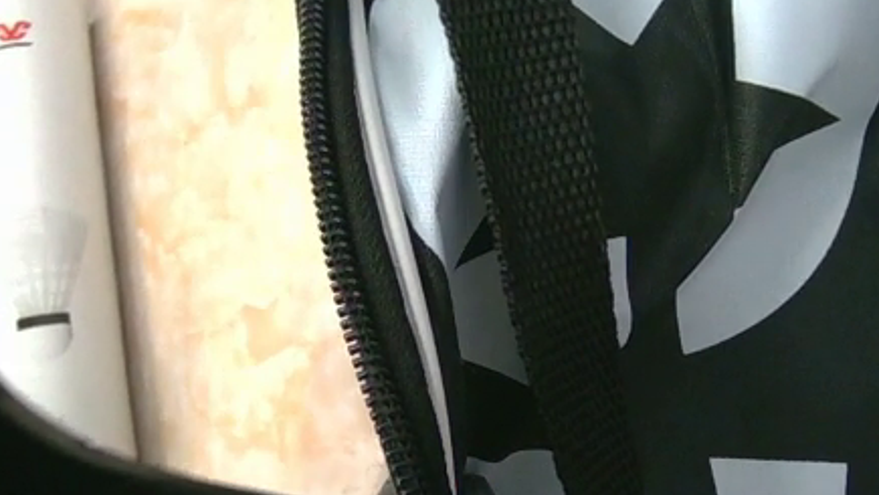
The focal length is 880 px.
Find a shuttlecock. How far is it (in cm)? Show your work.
Location: (47, 233)
Opposite edges: (11, 283), (75, 283)
Span in pixels = 75 - 11 = 64 px
Real span ~ 3.1 cm
Depth = focal length * real span / span in pixels = 880 * 3.1 / 64 = 42.6 cm
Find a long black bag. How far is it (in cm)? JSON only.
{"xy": [815, 168], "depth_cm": 21.4}
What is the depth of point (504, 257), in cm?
12.4
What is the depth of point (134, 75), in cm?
49.1
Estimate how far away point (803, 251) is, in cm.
21.8
